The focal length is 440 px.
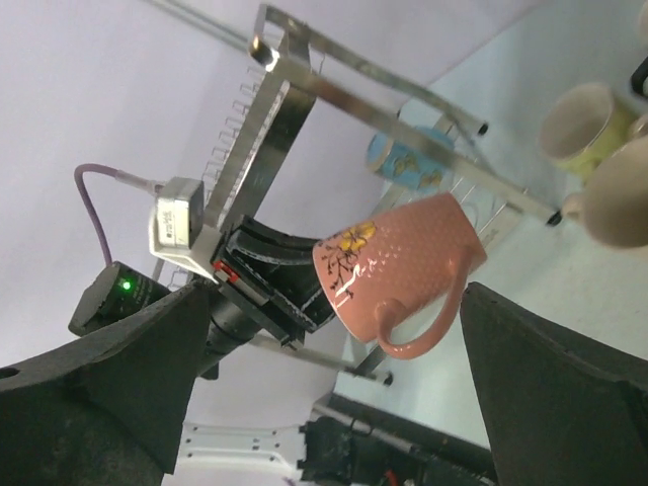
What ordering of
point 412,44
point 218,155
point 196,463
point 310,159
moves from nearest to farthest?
1. point 196,463
2. point 412,44
3. point 218,155
4. point 310,159

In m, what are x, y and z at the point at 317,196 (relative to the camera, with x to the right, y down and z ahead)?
(-0.015, -0.110, 1.044)

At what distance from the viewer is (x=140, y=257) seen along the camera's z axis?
0.86 metres

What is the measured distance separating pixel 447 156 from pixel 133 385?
0.44 meters

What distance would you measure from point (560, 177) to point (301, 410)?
69.9 cm

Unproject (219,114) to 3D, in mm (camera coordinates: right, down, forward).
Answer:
(-230, -282, 969)

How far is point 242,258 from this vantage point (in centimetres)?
32.3

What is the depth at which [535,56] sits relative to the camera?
684 millimetres

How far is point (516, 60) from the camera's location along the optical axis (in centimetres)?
72.4

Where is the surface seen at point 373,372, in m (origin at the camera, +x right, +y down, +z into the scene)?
(0.084, 0.220, 0.740)

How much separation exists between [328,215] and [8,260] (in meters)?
0.63

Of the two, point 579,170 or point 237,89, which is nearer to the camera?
point 579,170

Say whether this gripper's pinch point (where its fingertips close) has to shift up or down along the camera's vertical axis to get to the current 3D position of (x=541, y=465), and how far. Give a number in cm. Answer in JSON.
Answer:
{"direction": "down", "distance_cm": 3.0}

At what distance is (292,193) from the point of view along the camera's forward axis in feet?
3.34

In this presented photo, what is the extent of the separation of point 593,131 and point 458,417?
1.278ft

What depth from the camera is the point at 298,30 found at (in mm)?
559

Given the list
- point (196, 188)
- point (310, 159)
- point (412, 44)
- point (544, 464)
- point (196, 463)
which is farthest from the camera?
point (310, 159)

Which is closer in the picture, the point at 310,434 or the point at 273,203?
the point at 310,434

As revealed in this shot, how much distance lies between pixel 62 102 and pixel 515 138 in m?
0.82

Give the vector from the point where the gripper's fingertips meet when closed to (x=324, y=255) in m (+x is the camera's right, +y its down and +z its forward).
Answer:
(-0.003, -0.008, 0.146)

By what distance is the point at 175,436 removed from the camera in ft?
0.39

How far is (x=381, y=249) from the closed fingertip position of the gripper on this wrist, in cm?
13.5

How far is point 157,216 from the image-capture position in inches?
11.90

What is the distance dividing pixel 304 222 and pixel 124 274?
2.295 ft

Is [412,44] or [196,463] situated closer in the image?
[196,463]

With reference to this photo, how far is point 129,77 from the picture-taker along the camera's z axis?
2.937ft

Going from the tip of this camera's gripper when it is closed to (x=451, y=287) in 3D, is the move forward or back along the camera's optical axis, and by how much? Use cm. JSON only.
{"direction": "forward", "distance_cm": 11.6}
